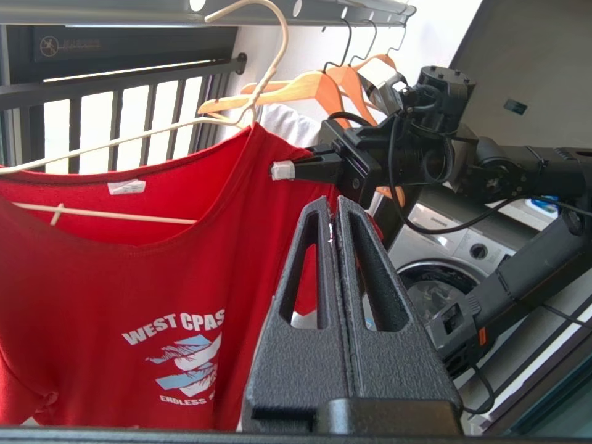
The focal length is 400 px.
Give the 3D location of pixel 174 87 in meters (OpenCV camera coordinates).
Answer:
(-0.381, -0.421, 1.260)

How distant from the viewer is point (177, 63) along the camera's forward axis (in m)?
1.163

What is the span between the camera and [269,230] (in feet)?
1.434

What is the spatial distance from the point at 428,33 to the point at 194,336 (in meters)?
1.193

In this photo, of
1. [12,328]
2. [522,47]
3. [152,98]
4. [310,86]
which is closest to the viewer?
[12,328]

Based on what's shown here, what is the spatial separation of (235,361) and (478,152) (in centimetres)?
38.2

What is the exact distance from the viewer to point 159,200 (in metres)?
0.372

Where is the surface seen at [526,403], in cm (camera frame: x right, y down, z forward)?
(93.2, 73.5, 159.6)

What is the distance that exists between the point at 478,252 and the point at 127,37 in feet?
4.289

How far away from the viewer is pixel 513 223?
59.43 inches

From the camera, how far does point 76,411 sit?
42.9cm

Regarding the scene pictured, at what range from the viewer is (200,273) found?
1.366ft

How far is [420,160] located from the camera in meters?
0.421

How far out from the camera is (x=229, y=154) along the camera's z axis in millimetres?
379

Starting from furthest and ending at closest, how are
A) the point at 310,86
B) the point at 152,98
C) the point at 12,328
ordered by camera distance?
1. the point at 152,98
2. the point at 310,86
3. the point at 12,328

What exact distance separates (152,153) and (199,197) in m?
1.050

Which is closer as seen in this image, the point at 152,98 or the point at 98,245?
the point at 98,245

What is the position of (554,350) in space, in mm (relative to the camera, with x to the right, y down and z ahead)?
(946, 471, 1448)

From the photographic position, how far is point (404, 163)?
41.6cm

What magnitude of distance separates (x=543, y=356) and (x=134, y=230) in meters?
1.643

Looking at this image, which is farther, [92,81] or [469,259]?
[469,259]

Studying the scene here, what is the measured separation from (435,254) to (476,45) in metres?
0.860

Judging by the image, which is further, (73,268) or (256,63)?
(256,63)
